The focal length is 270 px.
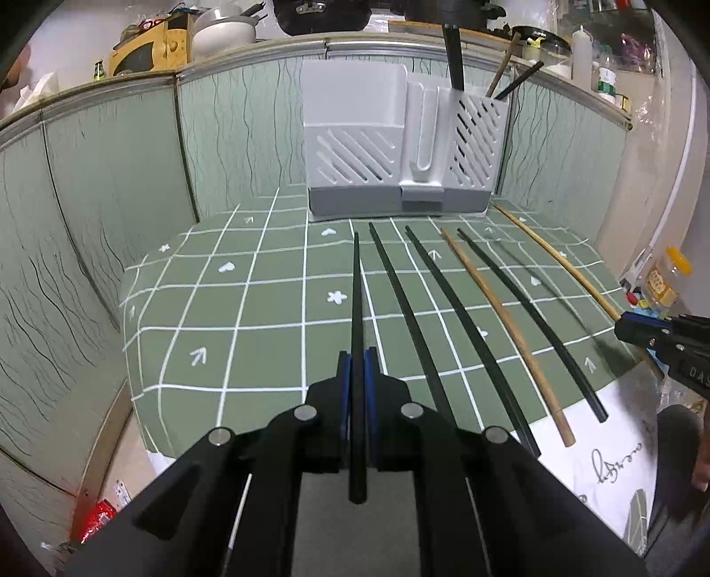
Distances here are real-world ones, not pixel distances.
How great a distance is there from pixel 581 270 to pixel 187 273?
44.1 centimetres

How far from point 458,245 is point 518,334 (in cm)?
12.5

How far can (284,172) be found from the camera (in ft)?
2.18

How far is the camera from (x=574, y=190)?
1.787ft

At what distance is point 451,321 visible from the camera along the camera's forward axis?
0.615 feet

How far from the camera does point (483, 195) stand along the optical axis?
0.31 m

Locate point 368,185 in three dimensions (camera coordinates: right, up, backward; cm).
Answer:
(1.6, 11.8, -28.0)

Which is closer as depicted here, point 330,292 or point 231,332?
point 231,332

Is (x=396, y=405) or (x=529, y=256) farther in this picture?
(x=529, y=256)

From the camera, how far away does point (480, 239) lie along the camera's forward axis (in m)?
0.28

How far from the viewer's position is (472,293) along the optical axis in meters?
0.21

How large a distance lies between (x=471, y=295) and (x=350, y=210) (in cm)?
16.3

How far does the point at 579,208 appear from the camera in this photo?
57.4cm

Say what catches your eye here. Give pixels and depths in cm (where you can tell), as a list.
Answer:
- green checked tablecloth (266, 311): 19.2 cm
- black chopstick (356, 288): 20.8 cm
- grey utensil holder (399, 146): 25.7 cm
- green patterned panel wall (111, 199)

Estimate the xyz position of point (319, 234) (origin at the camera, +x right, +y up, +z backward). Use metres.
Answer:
(-0.036, 0.061, -0.276)

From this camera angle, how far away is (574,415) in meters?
0.12

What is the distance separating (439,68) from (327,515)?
2.419 ft

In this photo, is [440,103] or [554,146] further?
[554,146]
